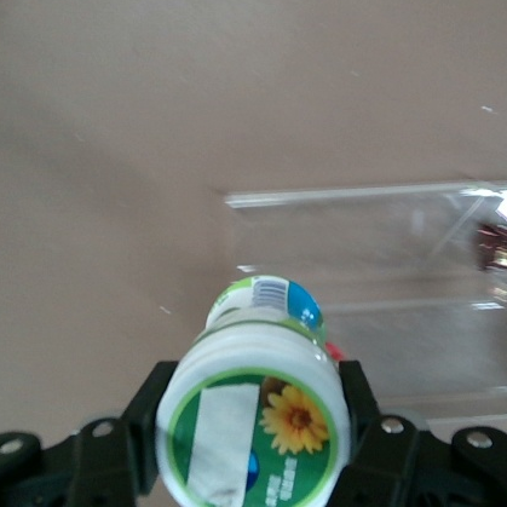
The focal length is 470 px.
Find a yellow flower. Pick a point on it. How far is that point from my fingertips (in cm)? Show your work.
Where the fingertips would meet: at (260, 377), depth ~ 15.5 cm
Yellow flower: at (293, 419), depth ~ 12.1 cm
Forward = object depth - fingertip depth = 12.1 - 15.5 = -3.4 cm
Right of the fingertips ~ 1.1 cm
Down from the fingertips ~ -0.1 cm
Total distance = sqrt(forward**2 + right**2 + down**2) = sqrt((-3.4)**2 + 1.1**2 + (-0.1)**2) = 3.6 cm
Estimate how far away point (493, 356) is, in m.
0.447
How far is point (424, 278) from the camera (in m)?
0.436
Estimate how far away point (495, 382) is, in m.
0.451
